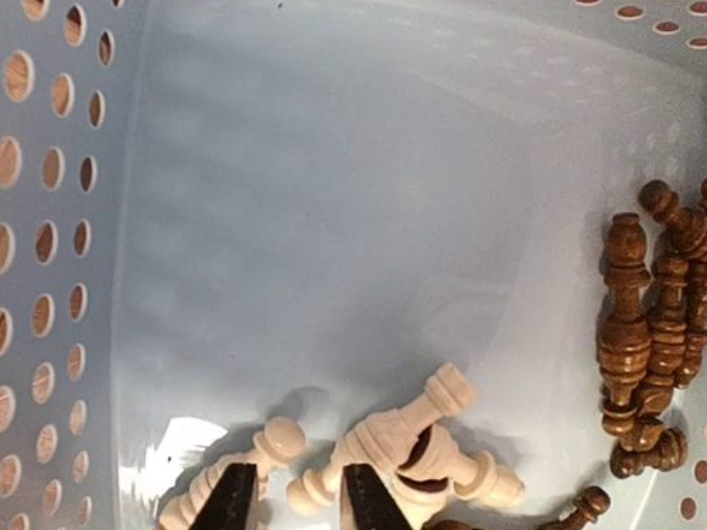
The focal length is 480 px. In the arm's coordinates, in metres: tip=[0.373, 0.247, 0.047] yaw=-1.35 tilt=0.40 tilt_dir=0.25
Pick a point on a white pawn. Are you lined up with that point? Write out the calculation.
White pawn: pixel (383, 438)
Spot straight below the gripper: (299, 430)
Offset right in the image ~ 0.021 m
Offset up in the image ~ 0.001 m
Image right, in the arm's axes = (cos(yaw), sin(yaw)) = (cos(-1.35), sin(-1.35)) = (0.219, -0.976)
Image up, in the arm's axes = (-sin(yaw), cos(yaw)) = (0.976, 0.219)
Move = offset right * image right + offset up * image up = 0.021 * (0.219, -0.976) + 0.001 * (0.976, 0.219) = (0.006, -0.020) m
Target = tip + move = (0.373, 0.247) + (0.006, -0.020) = (0.379, 0.227) m
Distance to move = sqrt(0.006**2 + (-0.020)**2) = 0.021 m
Lined up (within 0.02 m)? 0.021 >= 0.02, so no
